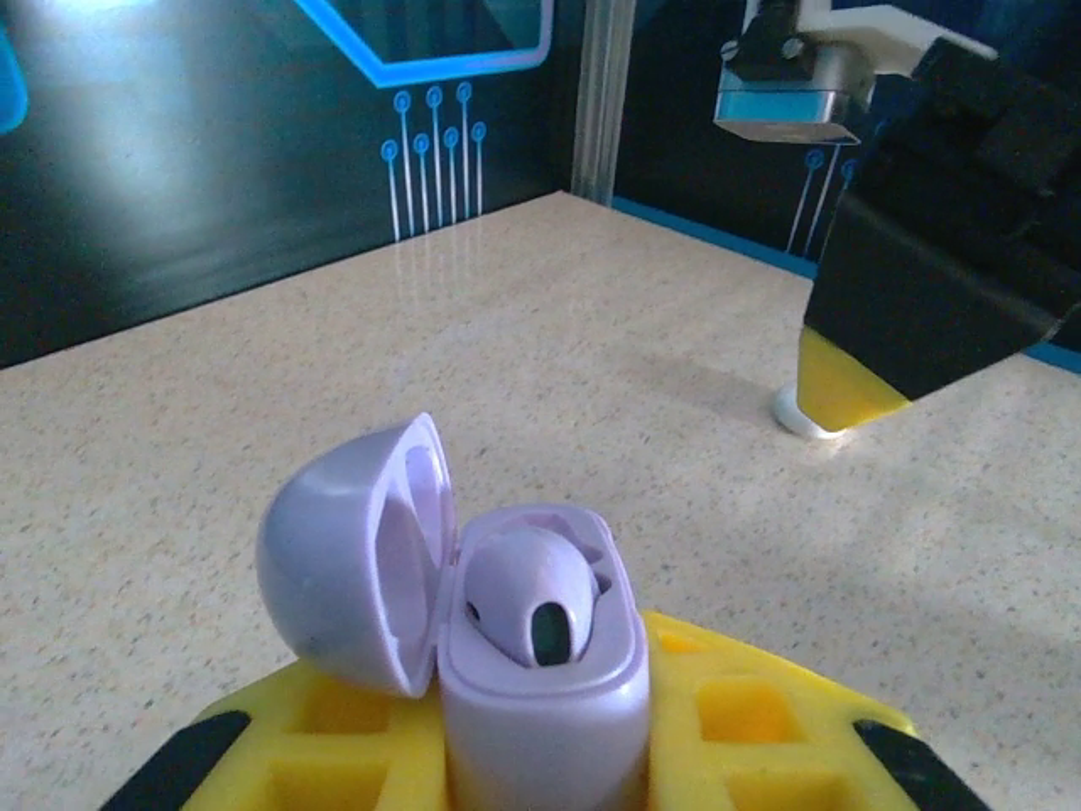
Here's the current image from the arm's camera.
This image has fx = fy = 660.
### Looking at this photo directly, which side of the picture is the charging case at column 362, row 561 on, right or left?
left

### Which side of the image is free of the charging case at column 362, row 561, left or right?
right

